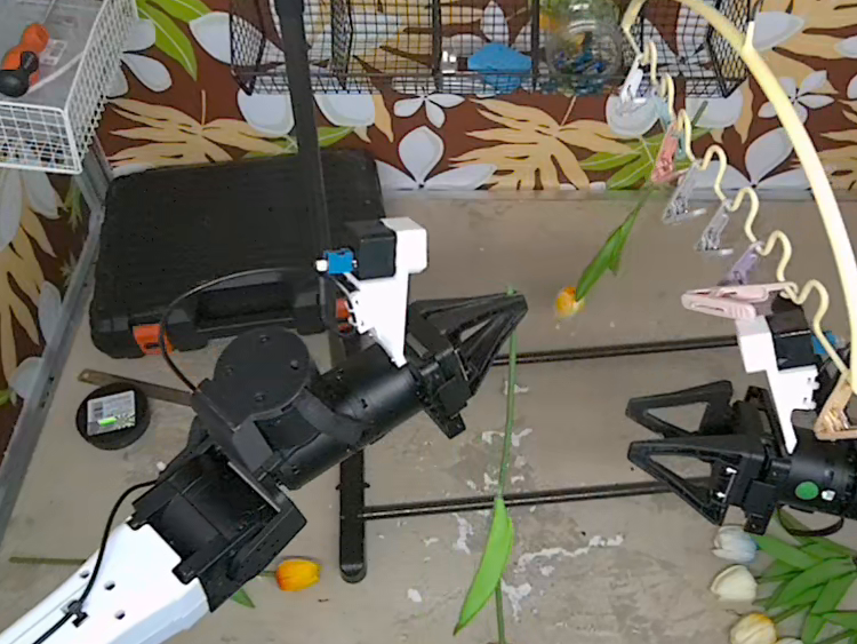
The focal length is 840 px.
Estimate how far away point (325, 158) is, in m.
1.187
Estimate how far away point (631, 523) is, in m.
0.923
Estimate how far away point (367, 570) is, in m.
0.888
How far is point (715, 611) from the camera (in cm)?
86.4
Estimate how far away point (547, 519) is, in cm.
92.4
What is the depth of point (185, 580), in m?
0.481
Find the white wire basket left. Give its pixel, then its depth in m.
(9, 55), 0.815 m
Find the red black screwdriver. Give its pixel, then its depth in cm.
(19, 69), 81.3 cm
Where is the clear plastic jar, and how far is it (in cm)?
(585, 49), 98.9 cm
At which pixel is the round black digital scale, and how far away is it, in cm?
(122, 416), 97.6 cm
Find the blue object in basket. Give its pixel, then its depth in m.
(497, 64), 0.965 m
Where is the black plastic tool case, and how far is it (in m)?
(155, 281), 1.027 m
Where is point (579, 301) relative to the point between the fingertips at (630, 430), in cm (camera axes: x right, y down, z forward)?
0.4, -8.8, 29.4
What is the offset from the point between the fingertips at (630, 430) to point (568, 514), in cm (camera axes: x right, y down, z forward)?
-0.6, 14.8, 31.0
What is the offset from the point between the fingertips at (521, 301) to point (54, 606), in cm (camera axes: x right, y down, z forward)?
-26.9, 16.6, -13.8
